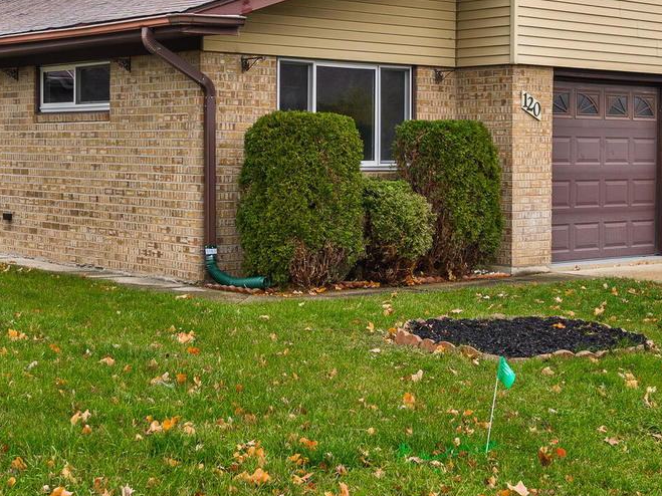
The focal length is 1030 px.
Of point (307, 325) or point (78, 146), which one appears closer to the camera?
point (307, 325)

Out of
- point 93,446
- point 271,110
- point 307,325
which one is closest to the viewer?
point 93,446

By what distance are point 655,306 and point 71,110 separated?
22.6 ft

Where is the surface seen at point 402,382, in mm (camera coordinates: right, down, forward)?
(431, 817, 6545)

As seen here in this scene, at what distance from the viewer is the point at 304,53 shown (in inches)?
447

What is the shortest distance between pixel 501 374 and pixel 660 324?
454 centimetres

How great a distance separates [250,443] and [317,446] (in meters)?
0.33

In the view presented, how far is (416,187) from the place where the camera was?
11893 mm

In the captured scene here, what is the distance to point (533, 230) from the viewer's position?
12642 millimetres

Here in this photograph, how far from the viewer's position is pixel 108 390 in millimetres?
5921

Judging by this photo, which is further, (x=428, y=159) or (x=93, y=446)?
(x=428, y=159)

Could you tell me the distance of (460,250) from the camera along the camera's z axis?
11907 mm

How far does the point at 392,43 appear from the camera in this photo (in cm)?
1214

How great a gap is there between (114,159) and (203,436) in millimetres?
6997

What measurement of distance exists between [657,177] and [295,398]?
9.80 meters

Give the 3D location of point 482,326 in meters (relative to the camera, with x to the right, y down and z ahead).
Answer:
(1.17, 0.60, 8.27)

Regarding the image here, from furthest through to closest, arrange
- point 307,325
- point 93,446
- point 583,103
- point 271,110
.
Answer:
point 583,103 > point 271,110 > point 307,325 > point 93,446

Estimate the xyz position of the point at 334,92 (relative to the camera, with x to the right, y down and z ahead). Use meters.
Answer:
(0.03, -1.78, 11.78)

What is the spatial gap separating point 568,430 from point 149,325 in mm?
3386

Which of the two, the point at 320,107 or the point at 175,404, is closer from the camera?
the point at 175,404

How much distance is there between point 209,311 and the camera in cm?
864

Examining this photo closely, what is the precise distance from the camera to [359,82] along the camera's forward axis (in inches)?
475

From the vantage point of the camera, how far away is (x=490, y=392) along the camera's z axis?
6.40m
